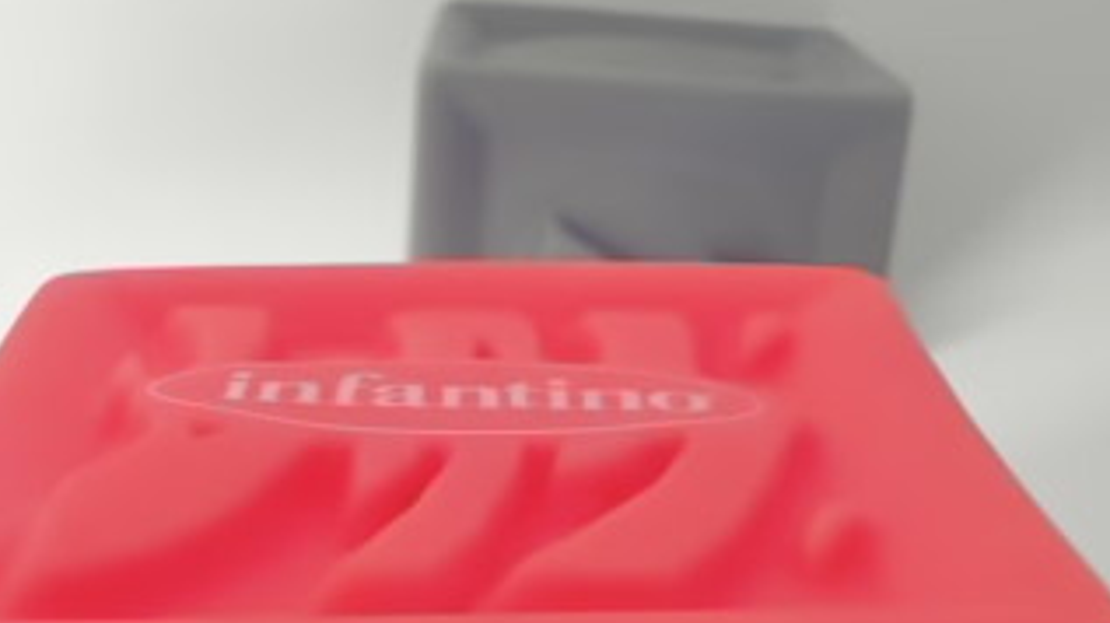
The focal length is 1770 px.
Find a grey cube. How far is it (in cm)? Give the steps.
Location: (590, 134)
Edge pixels: (421, 126), (904, 144)
Apparent size = √((904 − 421)² + (144 − 126)²) = 483 px
Real size ≈ 5.2 cm
Distance = focal length × real size / apparent size = 1770 × 5.2 / 483 = 19.1 cm
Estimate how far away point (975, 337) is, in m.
0.252
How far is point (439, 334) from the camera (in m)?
0.098
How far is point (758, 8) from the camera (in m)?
0.238
